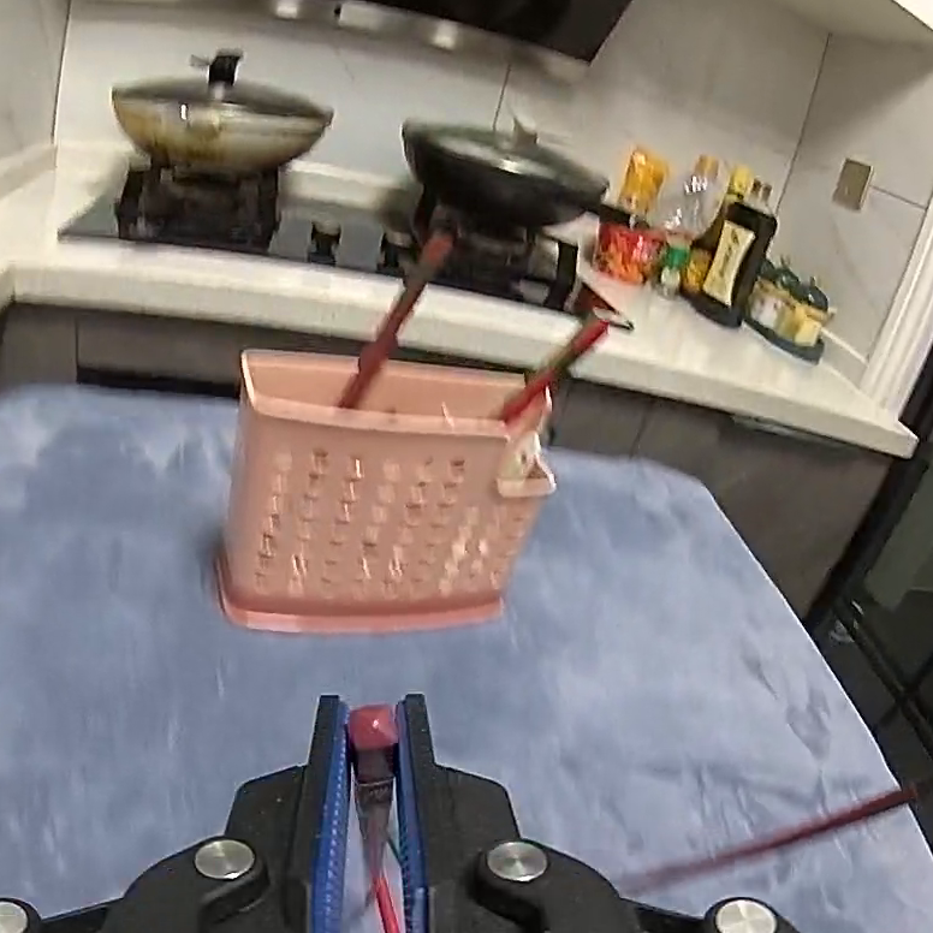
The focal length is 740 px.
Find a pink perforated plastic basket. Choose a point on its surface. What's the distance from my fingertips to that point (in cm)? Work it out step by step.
Where the fingertips would meet: pixel (369, 715), depth: about 13.1 cm
Pink perforated plastic basket: pixel (379, 516), depth: about 40.1 cm
Forward = object depth - fingertip depth = 40.1 - 13.1 = 27.0 cm
Right of the fingertips: about 0.5 cm
Down from the fingertips: about -3.8 cm
Straight-line distance = sqrt(forward^2 + right^2 + down^2) = sqrt(27.0^2 + 0.5^2 + (-3.8)^2) = 27.3 cm
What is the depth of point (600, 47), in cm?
103.2
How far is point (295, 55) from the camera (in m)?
1.098
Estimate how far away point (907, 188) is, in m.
0.936
